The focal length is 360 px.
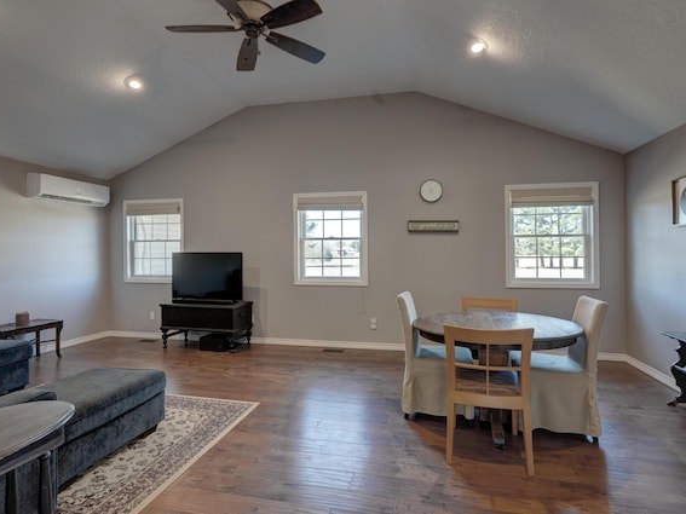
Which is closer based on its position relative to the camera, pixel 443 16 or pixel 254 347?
pixel 443 16

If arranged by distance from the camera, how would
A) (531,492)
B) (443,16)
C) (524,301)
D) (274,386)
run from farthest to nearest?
(524,301)
(274,386)
(443,16)
(531,492)

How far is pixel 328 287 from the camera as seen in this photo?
521 cm

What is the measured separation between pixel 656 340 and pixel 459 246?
7.56 ft

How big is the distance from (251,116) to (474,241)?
146 inches

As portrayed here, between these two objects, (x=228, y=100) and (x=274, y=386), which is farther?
(x=228, y=100)

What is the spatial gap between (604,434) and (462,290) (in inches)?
93.4

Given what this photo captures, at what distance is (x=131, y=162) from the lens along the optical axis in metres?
5.80

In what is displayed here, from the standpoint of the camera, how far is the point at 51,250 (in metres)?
5.20

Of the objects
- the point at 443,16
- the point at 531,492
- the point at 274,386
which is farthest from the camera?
the point at 274,386

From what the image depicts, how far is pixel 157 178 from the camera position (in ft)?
19.2

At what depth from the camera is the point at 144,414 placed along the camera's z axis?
8.66 feet

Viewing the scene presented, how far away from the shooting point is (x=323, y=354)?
15.7 ft

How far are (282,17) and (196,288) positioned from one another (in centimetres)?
385

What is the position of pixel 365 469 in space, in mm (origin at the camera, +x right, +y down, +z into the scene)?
(144, 1307, 2228)

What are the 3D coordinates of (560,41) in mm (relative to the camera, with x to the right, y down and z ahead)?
(1747, -1725, 2847)

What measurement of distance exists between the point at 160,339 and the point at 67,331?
48.0 inches

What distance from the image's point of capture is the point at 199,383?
12.4 feet

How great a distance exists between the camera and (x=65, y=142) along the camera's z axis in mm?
4820

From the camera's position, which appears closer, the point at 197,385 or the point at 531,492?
the point at 531,492

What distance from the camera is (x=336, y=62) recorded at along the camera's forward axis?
4.20 m

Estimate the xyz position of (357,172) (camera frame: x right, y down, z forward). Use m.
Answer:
(0.21, -1.19, 5.11)

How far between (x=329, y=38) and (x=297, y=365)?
3600mm
